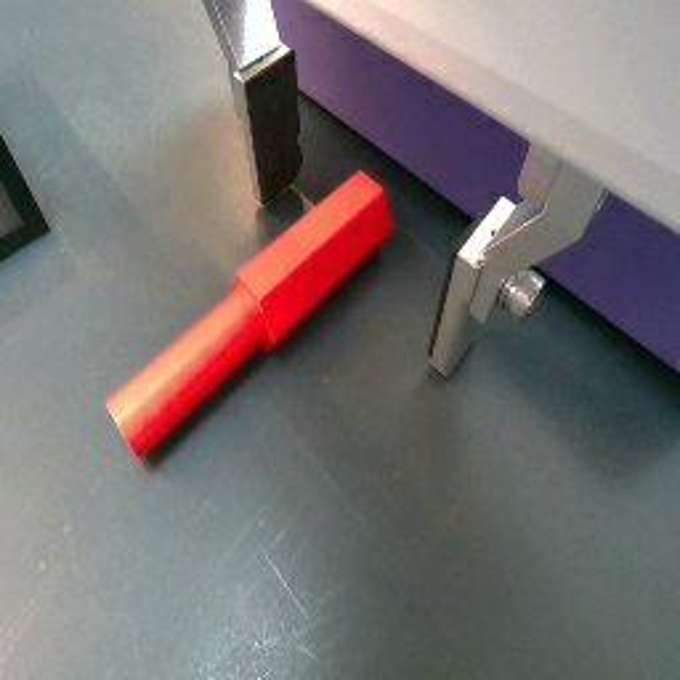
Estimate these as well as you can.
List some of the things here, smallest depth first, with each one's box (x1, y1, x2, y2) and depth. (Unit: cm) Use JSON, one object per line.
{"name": "red plastic peg", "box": [106, 173, 393, 460], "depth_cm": 12.3}
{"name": "purple box", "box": [274, 0, 680, 369], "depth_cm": 12.5}

